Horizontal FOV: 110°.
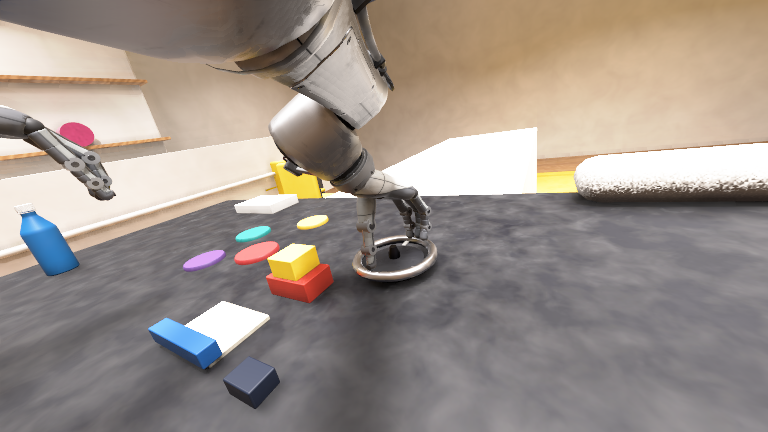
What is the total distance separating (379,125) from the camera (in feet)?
18.87

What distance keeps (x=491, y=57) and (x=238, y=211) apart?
4.76m

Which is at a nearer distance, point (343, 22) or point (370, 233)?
point (343, 22)

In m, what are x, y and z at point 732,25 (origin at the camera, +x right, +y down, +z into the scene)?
(4.053, -2.215, 3.151)

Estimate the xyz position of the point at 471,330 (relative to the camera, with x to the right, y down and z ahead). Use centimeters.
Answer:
(10.0, 13.1, 31.1)

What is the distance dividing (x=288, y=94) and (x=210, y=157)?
284.9cm

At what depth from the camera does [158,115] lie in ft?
9.87

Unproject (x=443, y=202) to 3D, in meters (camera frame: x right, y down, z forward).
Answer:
(0.168, -0.038, 0.766)

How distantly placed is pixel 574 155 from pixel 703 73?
156.5 cm

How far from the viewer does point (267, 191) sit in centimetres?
260.8

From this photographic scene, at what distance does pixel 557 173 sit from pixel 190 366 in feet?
12.88

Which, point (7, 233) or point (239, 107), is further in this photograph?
point (239, 107)

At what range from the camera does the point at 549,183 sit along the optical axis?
120.06 inches

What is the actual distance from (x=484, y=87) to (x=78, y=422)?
530.7cm

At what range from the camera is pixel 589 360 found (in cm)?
25.2

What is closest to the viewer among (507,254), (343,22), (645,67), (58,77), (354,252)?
(343,22)

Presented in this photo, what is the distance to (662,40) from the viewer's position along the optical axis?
11.308ft

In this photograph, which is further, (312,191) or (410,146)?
(410,146)

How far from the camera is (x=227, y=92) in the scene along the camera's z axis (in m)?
3.66

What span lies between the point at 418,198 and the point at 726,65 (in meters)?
5.29

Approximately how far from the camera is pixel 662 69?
139.25 inches

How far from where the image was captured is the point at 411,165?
4.756 ft

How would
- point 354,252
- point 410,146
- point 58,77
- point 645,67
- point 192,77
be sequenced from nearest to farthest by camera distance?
point 354,252 < point 58,77 < point 192,77 < point 645,67 < point 410,146
